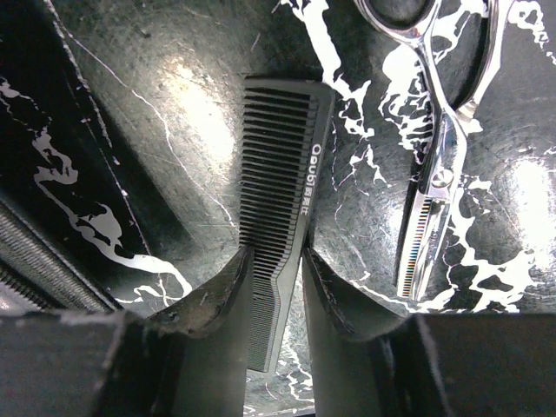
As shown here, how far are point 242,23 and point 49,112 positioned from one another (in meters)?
0.074

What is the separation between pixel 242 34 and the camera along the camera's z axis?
0.324ft

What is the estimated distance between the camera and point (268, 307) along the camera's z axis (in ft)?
0.577

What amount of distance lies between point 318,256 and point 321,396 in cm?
5.5

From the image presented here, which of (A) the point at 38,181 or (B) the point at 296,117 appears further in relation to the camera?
(A) the point at 38,181

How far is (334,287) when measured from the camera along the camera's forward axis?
98mm

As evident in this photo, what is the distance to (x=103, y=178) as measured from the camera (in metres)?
0.132

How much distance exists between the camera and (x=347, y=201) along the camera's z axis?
0.135 meters

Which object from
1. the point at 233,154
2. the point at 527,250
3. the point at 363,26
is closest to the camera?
the point at 363,26

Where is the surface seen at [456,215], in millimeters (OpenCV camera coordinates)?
(71, 1, 137)

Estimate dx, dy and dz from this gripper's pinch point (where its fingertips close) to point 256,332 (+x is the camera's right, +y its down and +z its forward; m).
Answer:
(-0.012, 0.048, 0.042)

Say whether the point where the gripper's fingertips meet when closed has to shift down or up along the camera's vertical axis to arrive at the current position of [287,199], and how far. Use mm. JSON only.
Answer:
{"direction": "up", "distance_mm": 24}

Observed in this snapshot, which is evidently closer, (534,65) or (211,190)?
(534,65)

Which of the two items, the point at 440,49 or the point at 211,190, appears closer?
the point at 440,49

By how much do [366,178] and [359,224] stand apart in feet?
0.075

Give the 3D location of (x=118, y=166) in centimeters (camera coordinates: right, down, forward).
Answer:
(-6.2, -1.7, 12.9)

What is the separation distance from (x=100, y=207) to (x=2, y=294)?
0.157 ft

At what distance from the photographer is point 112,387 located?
33 millimetres

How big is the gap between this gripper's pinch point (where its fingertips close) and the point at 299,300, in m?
0.037

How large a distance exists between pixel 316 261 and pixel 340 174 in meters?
0.034

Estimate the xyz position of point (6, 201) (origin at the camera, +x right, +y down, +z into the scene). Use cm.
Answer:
(-7.5, -0.3, 9.2)

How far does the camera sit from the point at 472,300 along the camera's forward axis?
16.9 centimetres

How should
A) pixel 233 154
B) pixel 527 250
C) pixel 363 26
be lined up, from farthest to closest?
pixel 527 250 > pixel 233 154 > pixel 363 26

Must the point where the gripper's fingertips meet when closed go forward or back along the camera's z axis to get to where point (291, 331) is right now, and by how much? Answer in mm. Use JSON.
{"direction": "forward", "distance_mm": 43}

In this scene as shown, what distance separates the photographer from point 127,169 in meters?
0.130

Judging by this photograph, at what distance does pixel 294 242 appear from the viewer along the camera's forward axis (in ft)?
0.480
